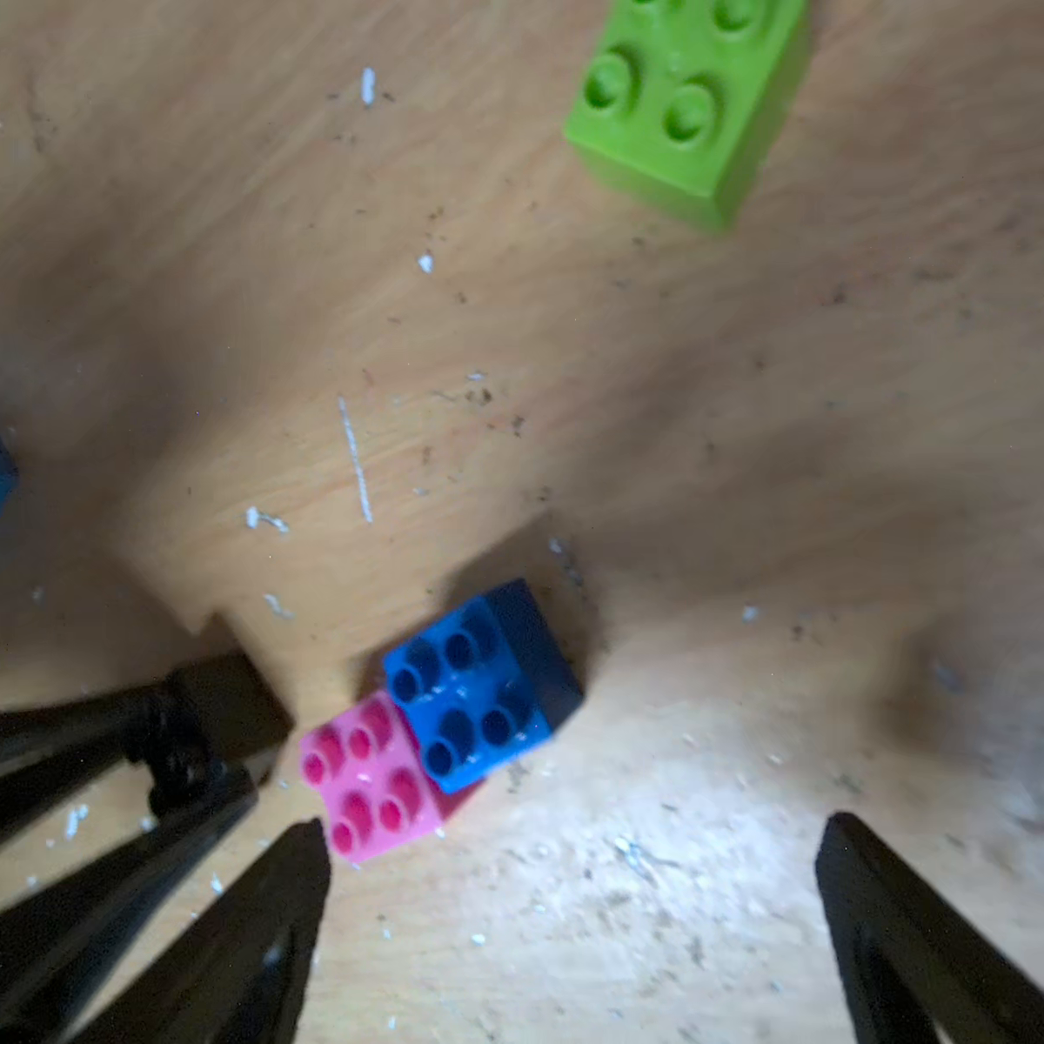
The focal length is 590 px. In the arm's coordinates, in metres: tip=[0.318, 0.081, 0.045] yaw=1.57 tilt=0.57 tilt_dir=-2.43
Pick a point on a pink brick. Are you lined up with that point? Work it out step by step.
Pink brick: pixel (358, 755)
Spot straight below the gripper: (625, 753)
Offset right in the image ≈ -0.060 m
Offset up in the image ≈ -0.004 m
Image right, in the arm's axes = (cos(yaw), sin(yaw)) = (cos(1.57), sin(1.57)) = (0.001, 1.000)
Image up, in the arm's axes = (-sin(yaw), cos(yaw)) = (-1.000, 0.001)
Move = offset right × image right + offset up × image up = -0.060 × (0.001, 1.000) + (-0.004) × (-1.000, 0.001) = (0.004, -0.060) m
New position = tip + move = (0.318, 0.081) + (0.004, -0.060) = (0.322, 0.021) m
Length of the move = √(0.004² + (-0.060)²) = 0.060 m
Lined up (within 0.02 m)? 0.060 ≥ 0.02, so no
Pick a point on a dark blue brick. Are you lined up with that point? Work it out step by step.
Dark blue brick: pixel (486, 690)
Spot straight below the gripper: (625, 753)
Offset right in the image ≈ -0.025 m
Offset up in the image ≈ 0.015 m
Image right, in the arm's axes = (cos(yaw), sin(yaw)) = (cos(1.57), sin(1.57)) = (0.001, 1.000)
Image up, in the arm's axes = (-sin(yaw), cos(yaw)) = (-1.000, 0.001)
Move = offset right × image right + offset up × image up = -0.025 × (0.001, 1.000) + 0.015 × (-1.000, 0.001) = (-0.015, -0.025) m
New position = tip + move = (0.318, 0.081) + (-0.015, -0.025) = (0.303, 0.056) m
Length of the move = √((-0.015)² + (-0.025)²) = 0.029 m
Lined up (within 0.02 m)? 0.029 ≥ 0.02, so no
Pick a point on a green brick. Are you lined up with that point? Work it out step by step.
Green brick: pixel (695, 70)
Spot straight below the gripper: (625, 753)
Offset right in the image ≈ 0.017 m
Offset up in the image ≈ 0.120 m
Image right, in the arm's axes = (cos(yaw), sin(yaw)) = (cos(1.57), sin(1.57)) = (0.001, 1.000)
Image up, in the arm's axes = (-sin(yaw), cos(yaw)) = (-1.000, 0.001)
Move = offset right × image right + offset up × image up = 0.017 × (0.001, 1.000) + 0.120 × (-1.000, 0.001) = (-0.120, 0.017) m
New position = tip + move = (0.318, 0.081) + (-0.120, 0.017) = (0.198, 0.098) m
Length of the move = √((-0.120)² + 0.017²) = 0.121 m
Lined up (within 0.02 m)? 0.121 ≥ 0.02, so no
